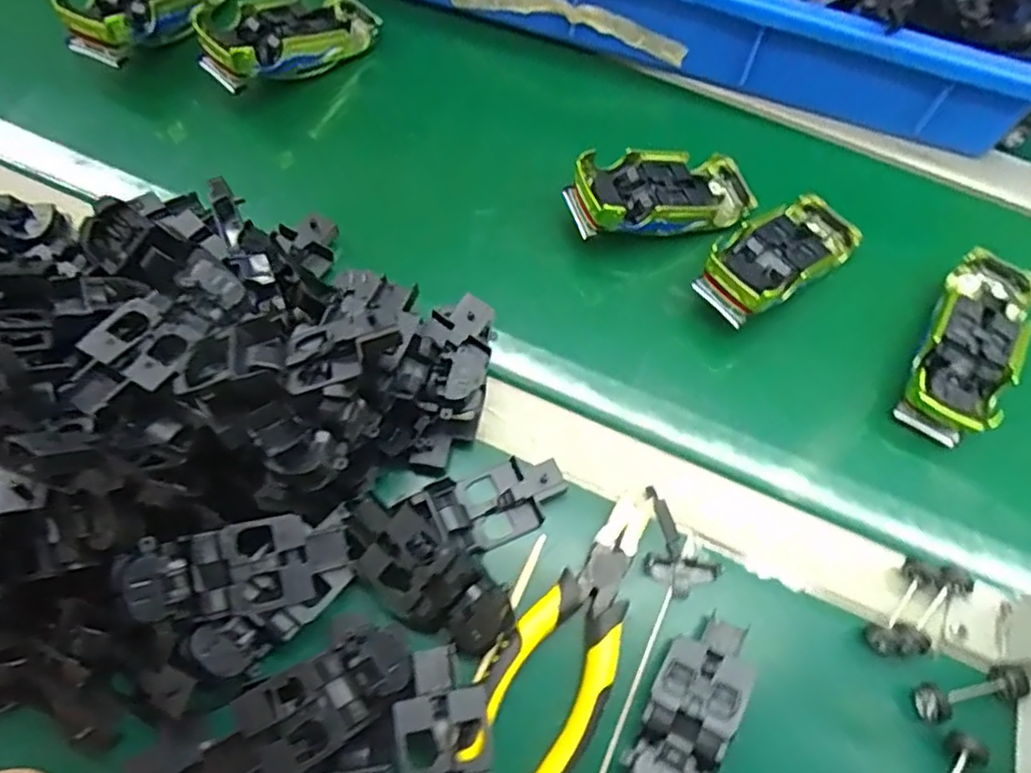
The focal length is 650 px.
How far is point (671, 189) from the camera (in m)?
0.434
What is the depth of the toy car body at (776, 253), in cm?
43.5
